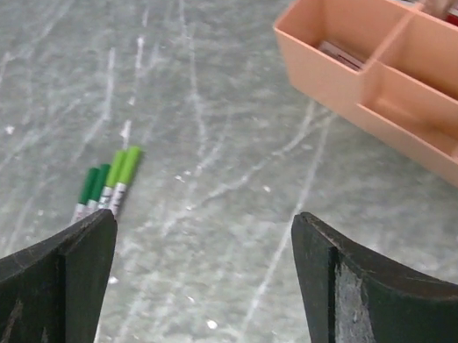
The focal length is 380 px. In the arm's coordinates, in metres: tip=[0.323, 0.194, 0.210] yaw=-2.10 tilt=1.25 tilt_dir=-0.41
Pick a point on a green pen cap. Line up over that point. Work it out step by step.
Green pen cap: at (118, 165)
Spot straight below the gripper: (288, 275)
Offset right in the image ≈ -0.174 m
Offset up in the image ≈ 0.119 m
Image right, in the arm's axes = (cos(yaw), sin(yaw)) = (cos(-2.10), sin(-2.10)) = (-0.505, -0.863)
Image up, in the arm's axes = (-sin(yaw), cos(yaw)) = (0.863, -0.505)
Move = offset right × image right + offset up × image up = -0.174 × (-0.505, -0.863) + 0.119 × (0.863, -0.505) = (0.191, 0.090) m
Goal = tip + move = (0.323, 0.194) + (0.191, 0.090) = (0.514, 0.284) m
Distance to move = √(0.191² + 0.090²) = 0.211 m
Lined up to begin with (within 0.02 m)? 0.211 ≥ 0.02, so no
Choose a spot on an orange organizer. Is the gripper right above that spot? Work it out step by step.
Orange organizer: at (401, 132)
Spot straight below the gripper: (288, 275)
Offset right in the image ≈ 0.101 m
Offset up in the image ≈ 0.102 m
Image right, in the arm's axes = (cos(yaw), sin(yaw)) = (cos(-2.10), sin(-2.10)) = (-0.505, -0.863)
Image up, in the arm's axes = (-sin(yaw), cos(yaw)) = (0.863, -0.505)
Move = offset right × image right + offset up × image up = 0.101 × (-0.505, -0.863) + 0.102 × (0.863, -0.505) = (0.037, -0.139) m
Goal = tip + move = (0.323, 0.194) + (0.037, -0.139) = (0.360, 0.055) m
Distance to move = √(0.037² + (-0.139)²) = 0.144 m
Lined up (within 0.02 m)? 0.144 ≥ 0.02, so no
